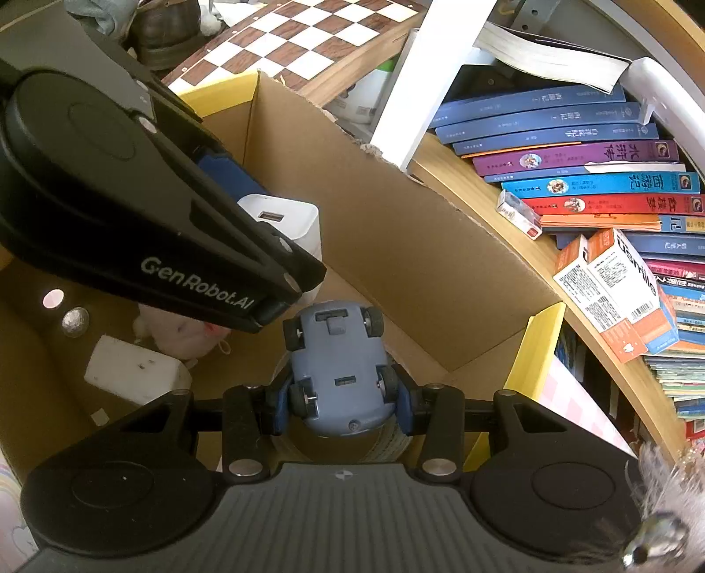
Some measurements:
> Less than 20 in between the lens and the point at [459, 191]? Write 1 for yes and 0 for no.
1
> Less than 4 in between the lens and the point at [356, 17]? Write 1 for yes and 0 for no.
0
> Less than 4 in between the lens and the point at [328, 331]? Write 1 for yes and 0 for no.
0
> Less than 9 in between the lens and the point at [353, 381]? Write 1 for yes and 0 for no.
1
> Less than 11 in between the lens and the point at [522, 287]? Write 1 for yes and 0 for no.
1
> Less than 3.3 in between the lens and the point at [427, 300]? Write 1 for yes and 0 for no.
0
